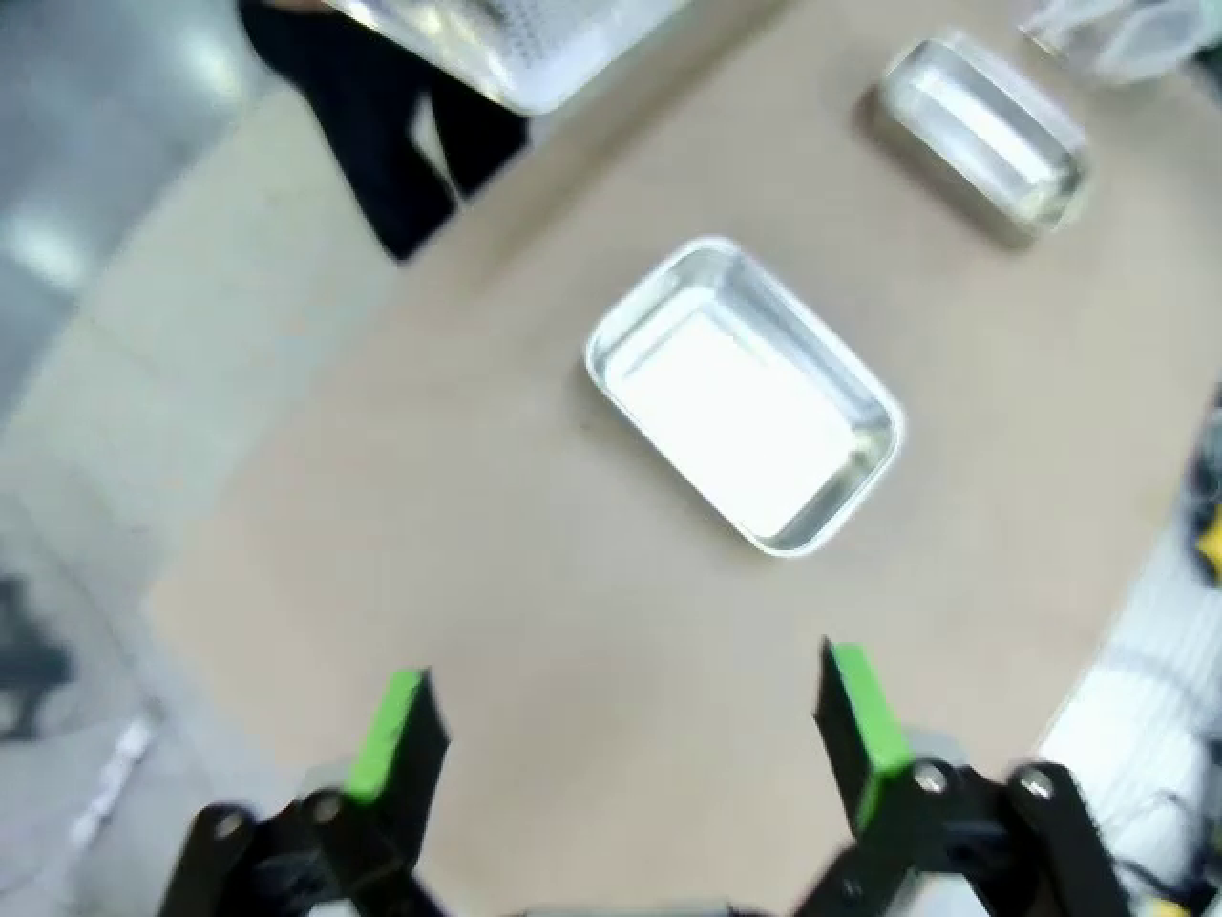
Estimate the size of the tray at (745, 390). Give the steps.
Actual span ≈ 19.5 cm
Edge pixels: (638, 284), (858, 504)
Apparent span = √((858 - 638)² + (504 - 284)²) = 311 px
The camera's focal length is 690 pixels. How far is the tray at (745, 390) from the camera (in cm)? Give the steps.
Distance = focal length × actual span / apparent span = 690 × 19.5 / 311 = 43.3 cm
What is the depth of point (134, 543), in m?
1.31
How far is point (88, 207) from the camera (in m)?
1.40
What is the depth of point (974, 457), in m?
0.47
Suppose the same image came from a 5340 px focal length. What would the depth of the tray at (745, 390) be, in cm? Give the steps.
Distance = focal length × actual span / apparent span = 5340 × 19.5 / 311 = 334.8 cm
